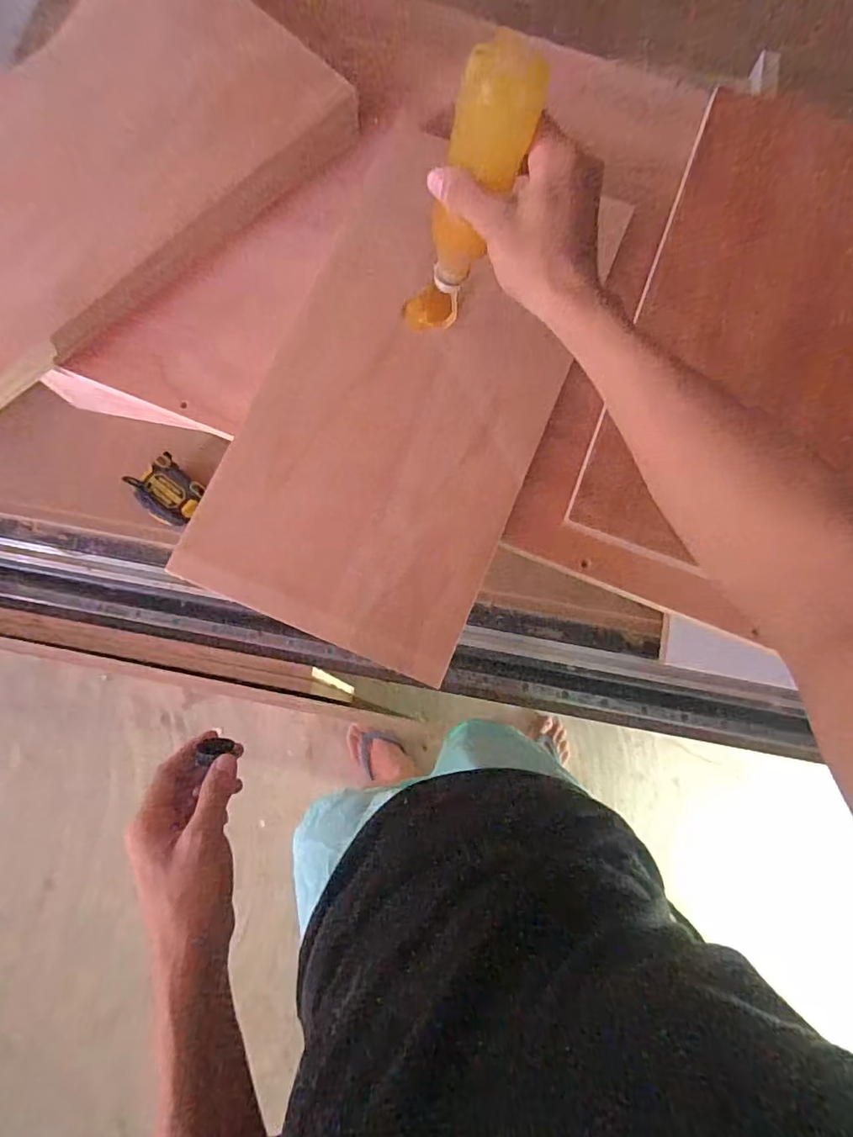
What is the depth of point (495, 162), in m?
0.373
